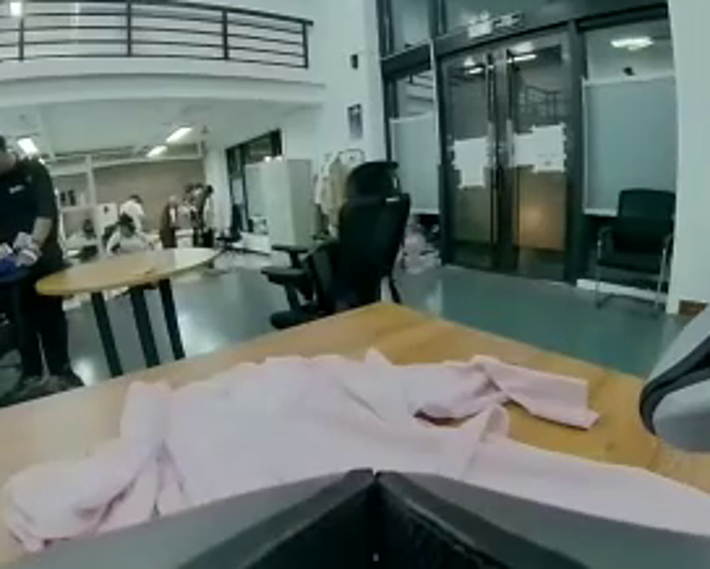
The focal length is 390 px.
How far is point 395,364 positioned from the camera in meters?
0.67

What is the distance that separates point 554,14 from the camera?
10.121 ft

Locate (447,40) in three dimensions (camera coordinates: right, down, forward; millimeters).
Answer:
(1056, -2820, 4041)

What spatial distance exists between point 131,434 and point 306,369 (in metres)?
0.28

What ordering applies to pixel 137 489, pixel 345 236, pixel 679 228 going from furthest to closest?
pixel 679 228, pixel 345 236, pixel 137 489

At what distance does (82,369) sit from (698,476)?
3.16 metres

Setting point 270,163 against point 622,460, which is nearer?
point 622,460

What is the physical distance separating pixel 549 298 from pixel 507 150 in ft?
5.42

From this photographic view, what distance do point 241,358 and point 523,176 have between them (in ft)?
12.75

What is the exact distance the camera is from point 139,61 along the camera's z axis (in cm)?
396.1

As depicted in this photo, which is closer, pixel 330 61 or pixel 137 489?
pixel 137 489

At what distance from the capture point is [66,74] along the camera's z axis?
3.50 meters

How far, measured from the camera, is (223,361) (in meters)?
0.72

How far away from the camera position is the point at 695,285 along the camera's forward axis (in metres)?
2.47

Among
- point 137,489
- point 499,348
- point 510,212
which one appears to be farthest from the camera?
point 510,212

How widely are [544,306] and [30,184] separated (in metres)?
3.76

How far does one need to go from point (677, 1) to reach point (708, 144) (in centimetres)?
113.7

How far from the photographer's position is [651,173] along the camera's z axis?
9.468 feet

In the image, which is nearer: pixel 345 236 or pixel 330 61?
pixel 345 236

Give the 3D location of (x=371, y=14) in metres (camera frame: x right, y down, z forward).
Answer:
(0.213, -3.656, 4.703)

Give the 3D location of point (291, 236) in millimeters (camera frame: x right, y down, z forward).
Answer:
(-1009, -762, 6135)

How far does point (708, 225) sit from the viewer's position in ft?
7.64

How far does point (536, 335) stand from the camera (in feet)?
8.76
